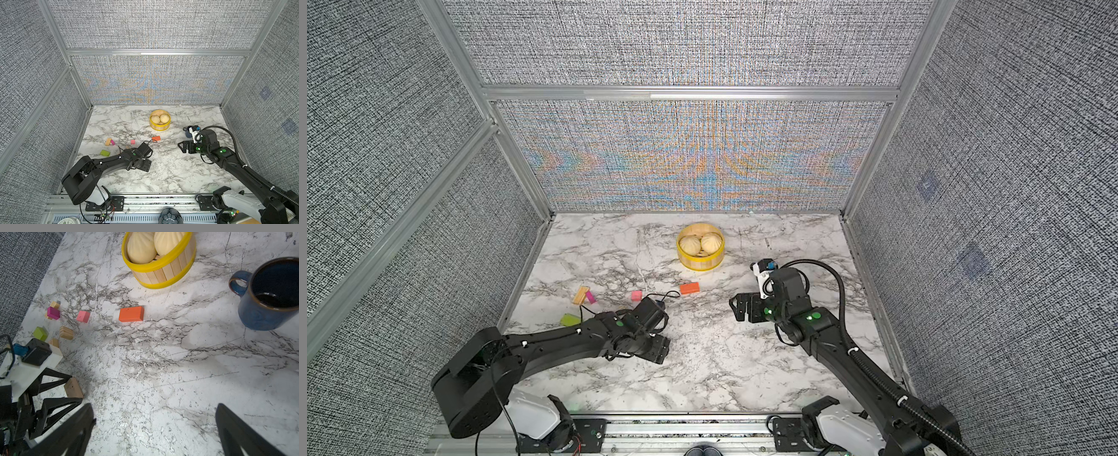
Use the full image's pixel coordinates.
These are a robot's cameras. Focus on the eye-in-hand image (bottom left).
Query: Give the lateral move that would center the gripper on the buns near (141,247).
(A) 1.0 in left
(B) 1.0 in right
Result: (A)
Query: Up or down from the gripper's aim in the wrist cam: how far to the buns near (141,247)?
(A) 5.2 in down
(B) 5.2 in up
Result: (B)
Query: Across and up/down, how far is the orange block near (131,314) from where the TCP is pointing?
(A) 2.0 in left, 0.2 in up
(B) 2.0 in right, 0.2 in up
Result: (A)
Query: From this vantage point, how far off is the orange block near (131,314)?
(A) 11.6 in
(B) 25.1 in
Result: (A)
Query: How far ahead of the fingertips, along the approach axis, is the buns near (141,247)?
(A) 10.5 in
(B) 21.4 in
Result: (A)
